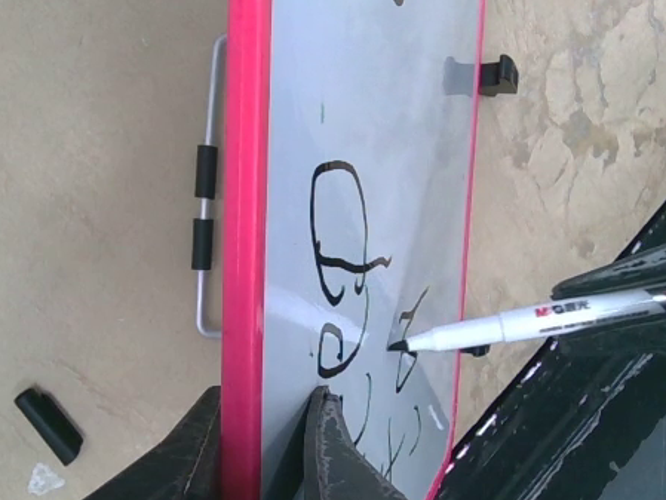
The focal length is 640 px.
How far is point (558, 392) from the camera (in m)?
0.421
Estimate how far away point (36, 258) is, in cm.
30.4
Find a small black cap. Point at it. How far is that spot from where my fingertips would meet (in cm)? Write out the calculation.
Where the fingertips would meet: pixel (267, 404), depth ≈ 14.8 cm
Small black cap: pixel (49, 425), depth ≈ 31.1 cm
Forward = object depth − fingertip depth = 31.1 − 14.8 = 16.3 cm
Right of the fingertips ≈ -11.6 cm
Down from the fingertips ≈ 3.7 cm
Total distance = √(forward² + right² + down²) = √(16.3² + (-11.6)² + 3.7²) = 20.3 cm
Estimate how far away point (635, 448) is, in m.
0.449
